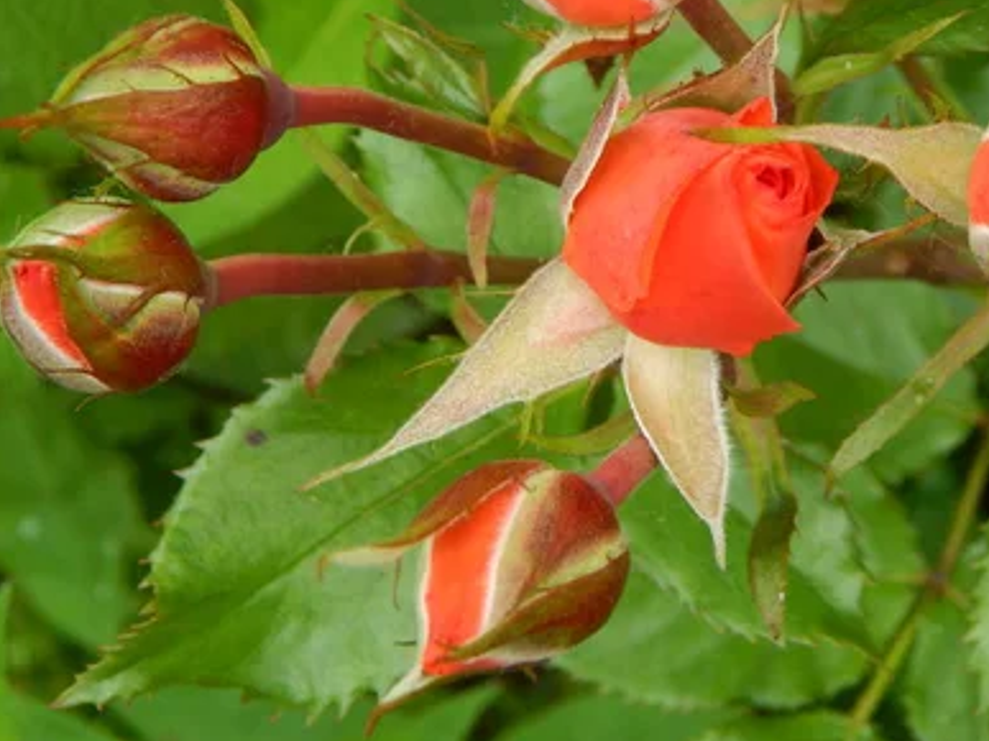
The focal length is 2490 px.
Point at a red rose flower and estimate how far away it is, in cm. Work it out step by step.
Location: (698, 228)
Endpoints: (578, 274), (836, 175)
Apparent span = sqrt((836 - 578)**2 + (274 - 175)**2) = 276 px
Actual span ~ 2.4 cm
Depth = focal length * actual span / apparent span = 2490 * 2.4 / 276 = 21.7 cm
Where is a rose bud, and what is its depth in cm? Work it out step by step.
Location: (507, 571)
Endpoints: (382, 701), (606, 499)
Apparent span = sqrt((606 - 382)**2 + (701 - 499)**2) = 302 px
Actual span ~ 2.7 cm
Depth = focal length * actual span / apparent span = 2490 * 2.7 / 302 = 22.3 cm
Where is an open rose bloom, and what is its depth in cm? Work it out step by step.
Location: (655, 277)
Endpoints: (343, 471), (773, 37)
Apparent span = sqrt((773 - 343)**2 + (471 - 37)**2) = 611 px
Actual span ~ 5.4 cm
Depth = focal length * actual span / apparent span = 2490 * 5.4 / 611 = 22.0 cm
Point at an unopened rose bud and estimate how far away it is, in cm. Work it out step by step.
Location: (169, 108)
Endpoints: (1, 123), (282, 106)
Apparent span = sqrt((282 - 1)**2 + (123 - 106)**2) = 282 px
Actual span ~ 2.6 cm
Depth = focal length * actual span / apparent span = 2490 * 2.6 / 282 = 23.0 cm
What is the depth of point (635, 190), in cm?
21.8
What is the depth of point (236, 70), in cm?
23.7
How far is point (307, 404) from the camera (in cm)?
28.5
